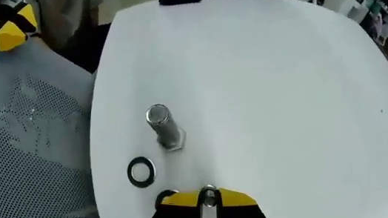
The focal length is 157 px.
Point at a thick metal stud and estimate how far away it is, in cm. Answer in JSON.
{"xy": [163, 126], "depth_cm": 12.2}
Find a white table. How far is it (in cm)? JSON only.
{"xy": [289, 106], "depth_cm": 19.9}
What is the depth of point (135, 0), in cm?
190.1
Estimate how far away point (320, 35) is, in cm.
28.7
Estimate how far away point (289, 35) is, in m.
0.268
